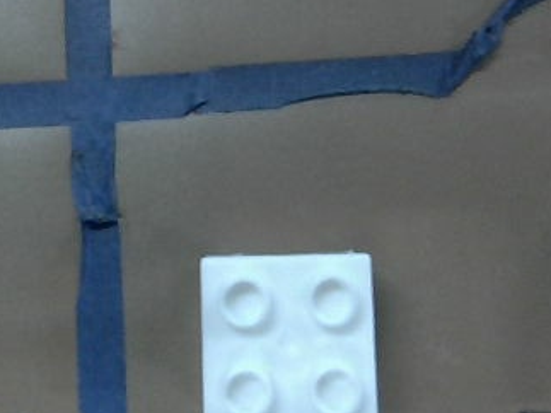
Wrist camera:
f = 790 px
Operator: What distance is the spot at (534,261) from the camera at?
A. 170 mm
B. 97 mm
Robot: A
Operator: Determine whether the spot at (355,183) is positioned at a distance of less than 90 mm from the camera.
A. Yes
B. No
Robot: B
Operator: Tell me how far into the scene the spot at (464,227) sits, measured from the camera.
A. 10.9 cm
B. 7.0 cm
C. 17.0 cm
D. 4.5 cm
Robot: C
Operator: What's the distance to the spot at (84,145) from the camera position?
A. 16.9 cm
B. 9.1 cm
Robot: A
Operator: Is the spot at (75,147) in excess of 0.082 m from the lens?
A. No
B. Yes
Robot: B
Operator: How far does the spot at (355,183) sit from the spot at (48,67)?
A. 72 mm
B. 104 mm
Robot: A
